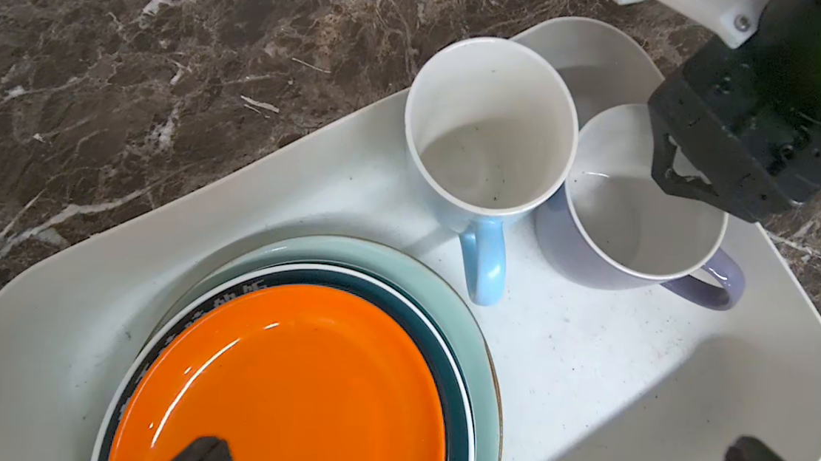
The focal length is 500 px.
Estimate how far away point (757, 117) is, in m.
0.19
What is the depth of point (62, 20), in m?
0.33
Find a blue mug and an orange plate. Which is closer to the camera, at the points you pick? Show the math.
Blue mug: at (490, 114), depth ≈ 28.7 cm
Orange plate: at (298, 375), depth ≈ 25.2 cm
Depths: 25.2 < 28.7
Answer: orange plate
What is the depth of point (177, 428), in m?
0.23
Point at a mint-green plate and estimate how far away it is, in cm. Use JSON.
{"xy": [362, 255], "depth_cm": 28.8}
